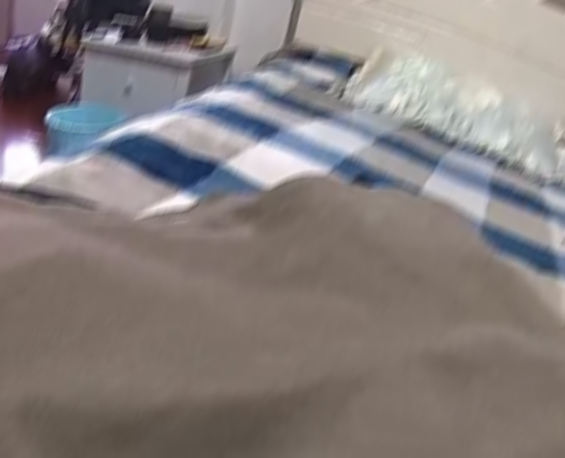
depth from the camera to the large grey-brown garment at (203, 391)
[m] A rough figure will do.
0.20 m.
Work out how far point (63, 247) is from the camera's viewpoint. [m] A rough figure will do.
0.25 m.
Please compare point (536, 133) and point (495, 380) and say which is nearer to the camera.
Point (495, 380).
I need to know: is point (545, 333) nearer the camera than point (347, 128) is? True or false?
True.
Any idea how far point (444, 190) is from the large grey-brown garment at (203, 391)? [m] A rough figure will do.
1.02 m.
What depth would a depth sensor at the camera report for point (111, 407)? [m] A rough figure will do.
0.18 m.
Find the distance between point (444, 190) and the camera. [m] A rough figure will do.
1.13 m.
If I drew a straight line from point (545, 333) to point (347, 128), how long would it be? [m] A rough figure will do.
1.03 m.
